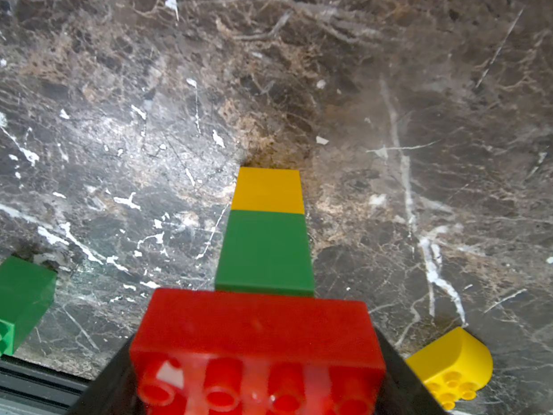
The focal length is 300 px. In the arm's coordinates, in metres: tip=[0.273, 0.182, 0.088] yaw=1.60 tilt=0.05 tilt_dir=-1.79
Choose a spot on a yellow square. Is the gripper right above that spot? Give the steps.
Yellow square: pixel (267, 188)
Spot straight below the gripper: (257, 346)
Offset right in the picture ≈ 0.001 m
Offset up in the picture ≈ 0.020 m
Picture right, in the arm's axes = (cos(yaw), sin(yaw)) = (cos(1.60), sin(1.60)) = (-0.029, 1.000)
Picture up, in the arm's axes = (-sin(yaw), cos(yaw)) = (-1.000, -0.029)
Move = offset right × picture right + offset up × picture up = 0.001 × (-0.029, 1.000) + 0.020 × (-1.000, -0.029) = (-0.020, 0.000) m
Goal = tip + move = (0.273, 0.182) + (-0.020, 0.000) = (0.253, 0.182) m
Distance to move = √((-0.020)² + 0.000²) = 0.02000 m
Lined up (within 0.02 m)? 0.02000 ≥ 0.02, so no
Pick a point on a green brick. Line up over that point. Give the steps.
Green brick: pixel (2, 309)
Spot straight below the gripper: (257, 346)
Offset right in the picture ≈ -0.152 m
Offset up in the picture ≈ -0.055 m, ignoring height (the point only appears above the landing spot because of the viewpoint)
Picture right, in the arm's axes = (cos(yaw), sin(yaw)) = (cos(1.60), sin(1.60)) = (-0.029, 1.000)
Picture up, in the arm's axes = (-sin(yaw), cos(yaw)) = (-1.000, -0.029)
Move = offset right × picture right + offset up × picture up = -0.152 × (-0.029, 1.000) + (-0.055) × (-1.000, -0.029) = (0.059, -0.150) m
Goal = tip + move = (0.273, 0.182) + (0.059, -0.150) = (0.332, 0.032) m
Distance to move = √(0.059² + (-0.150)²) = 0.161 m
Lined up before the move (within 0.02 m)? 0.161 ≥ 0.02, so no
